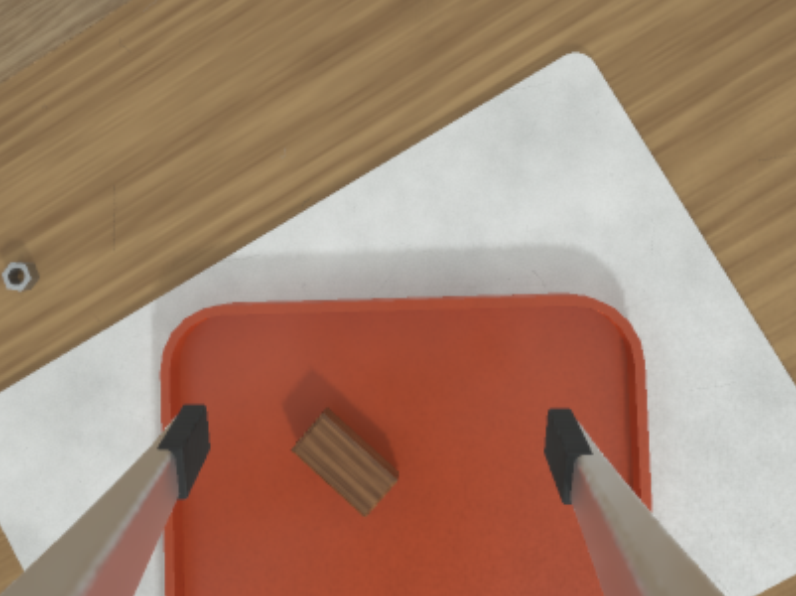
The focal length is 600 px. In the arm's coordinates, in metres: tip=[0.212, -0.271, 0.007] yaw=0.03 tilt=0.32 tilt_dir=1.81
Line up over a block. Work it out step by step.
Block: pixel (346, 461)
Where the gripper would land: (396, 369)
Offset right in the picture ≈ -0.020 m
Offset up in the picture ≈ -0.037 m
Picture right, in the arm's axes = (cos(yaw), sin(yaw)) = (cos(0.03), sin(0.03)) = (1.000, 0.030)
Picture up, in the arm's axes = (-sin(yaw), cos(yaw)) = (-0.030, 1.000)
Move = offset right × picture right + offset up × picture up = -0.020 × (1.000, 0.030) + (-0.037) × (-0.030, 1.000) = (-0.019, -0.038) m
Goal = tip + move = (0.212, -0.271) + (-0.019, -0.038) = (0.193, -0.309) m
Length of the move = √((-0.019)² + (-0.038)²) = 0.042 m
Lined up already (within 0.02 m)? 0.042 ≥ 0.02, so no
